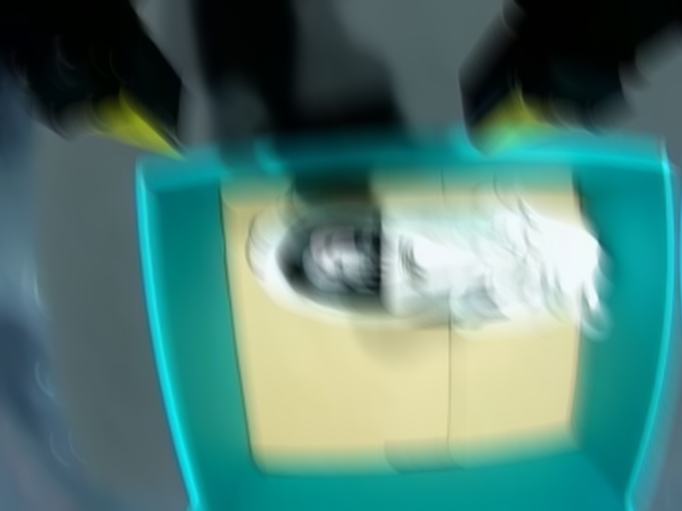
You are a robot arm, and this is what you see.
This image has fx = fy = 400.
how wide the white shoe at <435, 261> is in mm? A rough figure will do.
76
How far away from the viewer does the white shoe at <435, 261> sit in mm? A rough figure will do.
254
